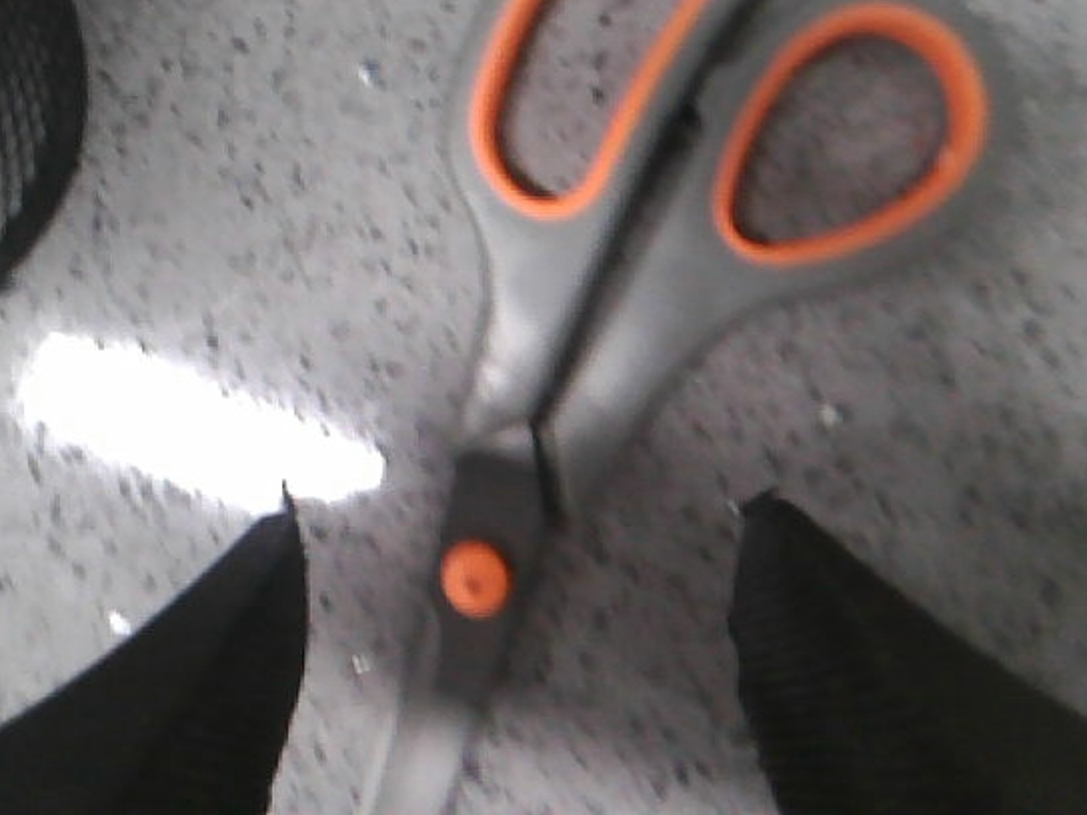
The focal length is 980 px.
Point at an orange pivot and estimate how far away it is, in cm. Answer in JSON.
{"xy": [475, 575], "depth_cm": 14.7}
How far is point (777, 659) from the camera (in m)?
0.101
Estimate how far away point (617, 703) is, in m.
0.154
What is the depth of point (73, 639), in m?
0.156
